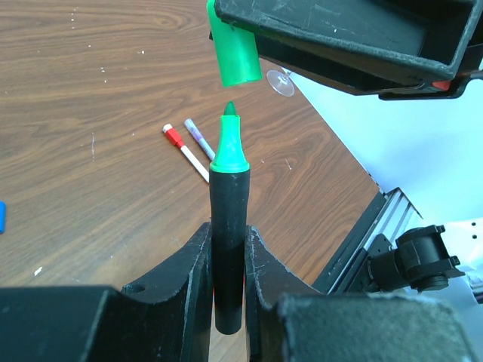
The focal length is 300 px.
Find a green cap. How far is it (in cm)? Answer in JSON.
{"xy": [235, 45], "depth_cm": 10.1}
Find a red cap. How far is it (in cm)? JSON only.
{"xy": [171, 133], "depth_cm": 43.8}
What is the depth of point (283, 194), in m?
0.519
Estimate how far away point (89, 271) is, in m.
0.306
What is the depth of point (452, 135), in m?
0.627
